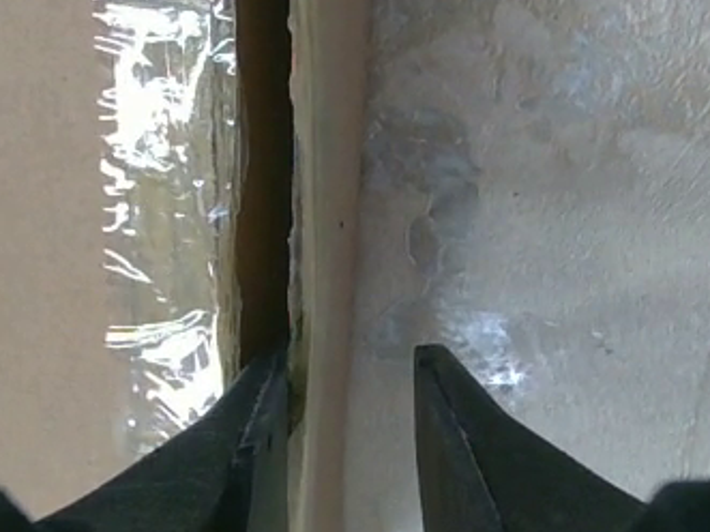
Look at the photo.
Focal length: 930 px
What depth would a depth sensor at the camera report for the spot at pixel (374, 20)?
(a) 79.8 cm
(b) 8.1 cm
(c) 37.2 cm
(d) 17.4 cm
(d)
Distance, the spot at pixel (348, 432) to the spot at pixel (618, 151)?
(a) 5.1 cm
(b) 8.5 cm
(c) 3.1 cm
(b)
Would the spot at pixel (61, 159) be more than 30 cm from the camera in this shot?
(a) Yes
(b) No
(b)
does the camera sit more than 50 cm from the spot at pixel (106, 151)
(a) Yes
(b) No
(b)
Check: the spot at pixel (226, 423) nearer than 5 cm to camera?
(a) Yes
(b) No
(b)
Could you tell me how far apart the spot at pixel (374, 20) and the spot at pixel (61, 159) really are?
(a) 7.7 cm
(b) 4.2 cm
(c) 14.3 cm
(a)
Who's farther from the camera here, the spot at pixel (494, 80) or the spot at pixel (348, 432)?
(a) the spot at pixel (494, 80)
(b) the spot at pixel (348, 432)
(b)
